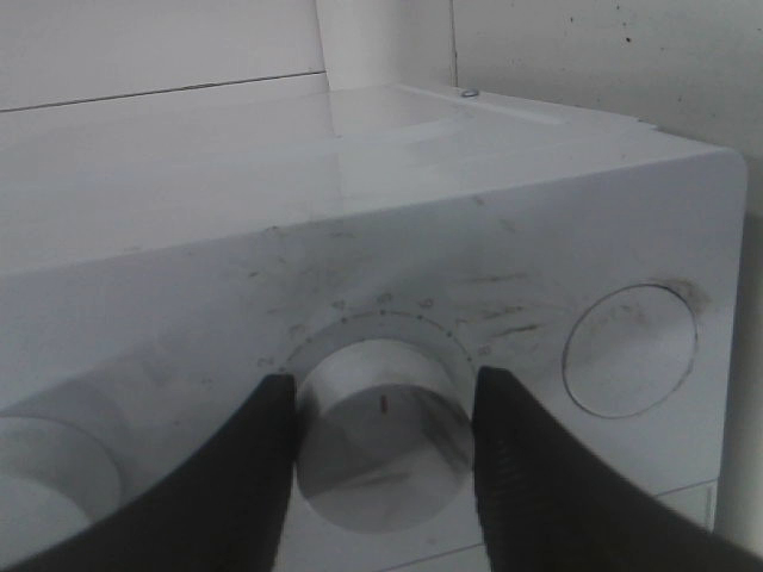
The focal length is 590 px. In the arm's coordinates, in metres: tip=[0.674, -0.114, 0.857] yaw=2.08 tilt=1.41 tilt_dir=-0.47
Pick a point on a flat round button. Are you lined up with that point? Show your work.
Flat round button: pixel (628, 352)
Where the gripper would land if it went straight down: (382, 417)
Error right in the image ~ -0.009 m (measured parallel to the ground, though from here the point appears right of the landing spot)
Error up in the image ~ -0.012 m (measured parallel to the ground, though from here the point appears above the landing spot)
Image right, in the arm's axes = (cos(yaw), sin(yaw)) = (cos(2.08), sin(2.08)) = (-0.487, 0.873)
Image up, in the arm's axes = (-sin(yaw), cos(yaw)) = (-0.873, -0.487)
Move = error right * image right + error up * image up = -0.009 * (-0.487, 0.873) + (-0.012) * (-0.873, -0.487) = (0.015, -0.002) m
Goal = tip + move = (0.674, -0.114) + (0.015, -0.002) = (0.689, -0.116) m
Distance to move = sqrt(0.015**2 + (-0.002)**2) = 0.015 m
Lined up (within 0.02 m)? 0.015 < 0.02, so yes
